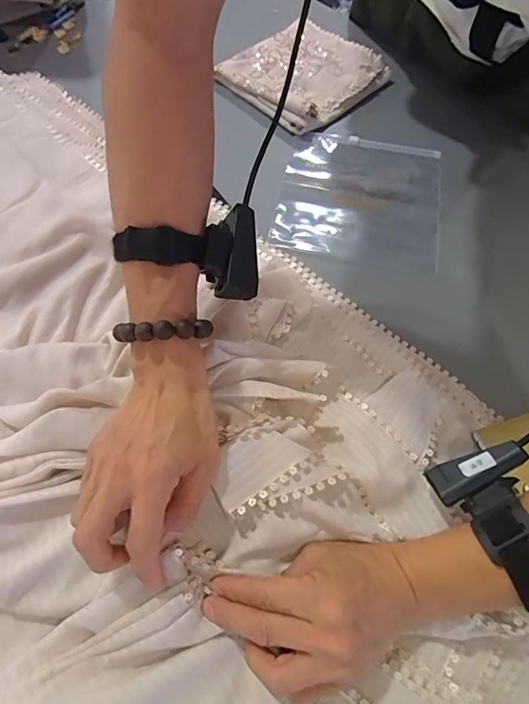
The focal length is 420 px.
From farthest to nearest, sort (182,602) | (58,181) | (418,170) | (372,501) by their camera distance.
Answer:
(418,170) → (58,181) → (372,501) → (182,602)

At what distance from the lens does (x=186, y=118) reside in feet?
0.961

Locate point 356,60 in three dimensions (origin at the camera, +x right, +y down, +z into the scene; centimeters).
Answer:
(13.2, -41.7, 59.8)

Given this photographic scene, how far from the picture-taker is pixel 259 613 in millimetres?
283

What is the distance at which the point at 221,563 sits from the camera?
319 millimetres

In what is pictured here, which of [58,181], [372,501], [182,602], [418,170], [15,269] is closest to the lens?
[182,602]

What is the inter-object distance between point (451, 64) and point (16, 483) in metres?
0.689

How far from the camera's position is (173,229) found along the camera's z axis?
0.296 m

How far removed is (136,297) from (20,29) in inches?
25.67

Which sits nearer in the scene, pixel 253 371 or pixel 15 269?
pixel 253 371

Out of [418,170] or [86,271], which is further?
[418,170]

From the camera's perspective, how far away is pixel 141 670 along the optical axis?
289mm

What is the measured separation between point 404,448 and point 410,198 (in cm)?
32.7

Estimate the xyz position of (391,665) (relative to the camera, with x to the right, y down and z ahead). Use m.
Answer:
(0.093, 0.230, 0.306)

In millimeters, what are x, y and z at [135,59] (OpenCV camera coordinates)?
(-84, -191, 272)

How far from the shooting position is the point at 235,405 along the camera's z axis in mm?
341

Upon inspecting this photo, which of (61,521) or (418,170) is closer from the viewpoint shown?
(61,521)

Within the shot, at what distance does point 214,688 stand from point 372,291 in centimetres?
37.9

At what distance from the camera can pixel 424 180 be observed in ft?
1.756

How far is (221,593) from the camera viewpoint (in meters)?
0.306

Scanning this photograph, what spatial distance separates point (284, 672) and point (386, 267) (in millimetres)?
388

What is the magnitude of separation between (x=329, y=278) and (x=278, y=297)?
74 mm

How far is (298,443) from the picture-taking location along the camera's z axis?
32.7 centimetres
